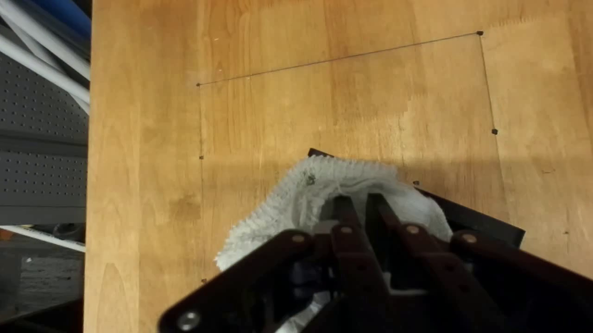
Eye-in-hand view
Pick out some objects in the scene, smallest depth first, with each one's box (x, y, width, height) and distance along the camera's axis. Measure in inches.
white pipe: [0, 13, 89, 101], 30.0 in
white pipe: [0, 0, 90, 80], 30.3 in
white pipe: [0, 35, 90, 68], 34.6 in
gray perforated metal panel: [0, 53, 88, 171], 35.4 in
white pipe: [0, 225, 86, 28], 55.6 in

